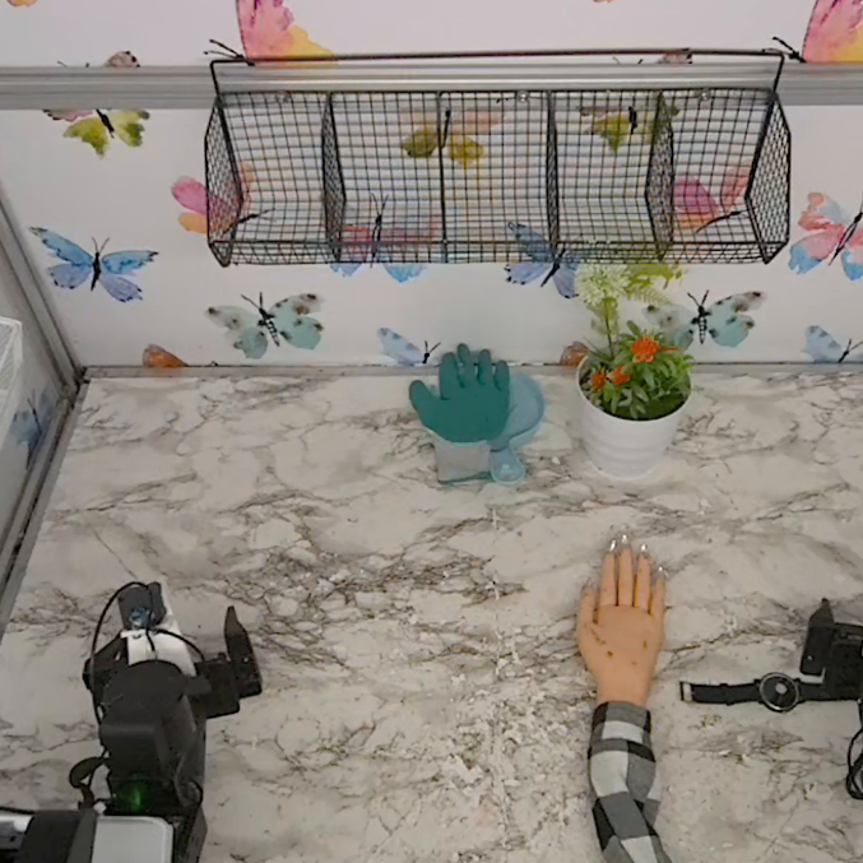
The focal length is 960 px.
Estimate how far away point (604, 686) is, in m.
0.93
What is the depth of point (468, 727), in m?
0.94
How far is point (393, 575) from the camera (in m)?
1.04
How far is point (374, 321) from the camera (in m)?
1.22
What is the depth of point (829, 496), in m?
1.11
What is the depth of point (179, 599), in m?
1.03
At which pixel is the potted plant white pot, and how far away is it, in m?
(634, 391), 1.027 m
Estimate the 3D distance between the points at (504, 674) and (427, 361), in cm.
46.6
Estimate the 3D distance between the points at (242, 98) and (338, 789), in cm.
67.0
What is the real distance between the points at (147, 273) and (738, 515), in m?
0.76
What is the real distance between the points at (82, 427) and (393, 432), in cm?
38.5
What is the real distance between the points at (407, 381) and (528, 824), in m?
0.56
